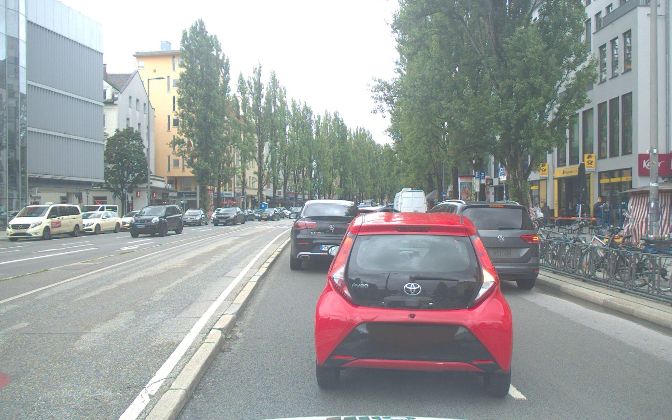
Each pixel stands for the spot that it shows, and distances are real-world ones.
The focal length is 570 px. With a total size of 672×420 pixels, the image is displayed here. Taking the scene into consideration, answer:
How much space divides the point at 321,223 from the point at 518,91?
1786 cm

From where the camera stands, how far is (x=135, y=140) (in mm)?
72030

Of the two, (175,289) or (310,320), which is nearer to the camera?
(310,320)

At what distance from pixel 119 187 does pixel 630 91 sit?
6158 cm

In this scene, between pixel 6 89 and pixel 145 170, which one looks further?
pixel 145 170

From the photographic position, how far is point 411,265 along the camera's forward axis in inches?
209

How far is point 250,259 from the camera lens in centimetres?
1477

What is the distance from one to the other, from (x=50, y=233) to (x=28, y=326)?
26517mm

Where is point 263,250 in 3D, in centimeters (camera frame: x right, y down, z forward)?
(-242, 129, 1757)

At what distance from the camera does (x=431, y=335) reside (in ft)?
14.4

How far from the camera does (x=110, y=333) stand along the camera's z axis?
21.2 feet

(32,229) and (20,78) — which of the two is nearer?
(32,229)

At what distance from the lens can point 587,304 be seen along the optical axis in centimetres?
911

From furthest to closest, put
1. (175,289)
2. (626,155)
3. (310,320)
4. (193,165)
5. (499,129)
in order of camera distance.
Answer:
1. (193,165)
2. (626,155)
3. (499,129)
4. (175,289)
5. (310,320)

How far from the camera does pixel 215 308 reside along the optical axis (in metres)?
7.72

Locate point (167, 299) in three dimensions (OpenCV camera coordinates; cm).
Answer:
(-265, 134, 859)

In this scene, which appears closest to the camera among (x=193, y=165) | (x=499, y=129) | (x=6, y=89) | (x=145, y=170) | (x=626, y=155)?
(x=499, y=129)

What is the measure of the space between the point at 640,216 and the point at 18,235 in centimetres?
2895

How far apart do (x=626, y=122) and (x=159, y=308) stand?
33914mm

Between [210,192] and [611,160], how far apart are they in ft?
178

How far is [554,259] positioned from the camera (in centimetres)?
1256

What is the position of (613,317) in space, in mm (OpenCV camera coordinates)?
(3841, 1499, 7978)

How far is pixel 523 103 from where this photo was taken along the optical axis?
2671cm
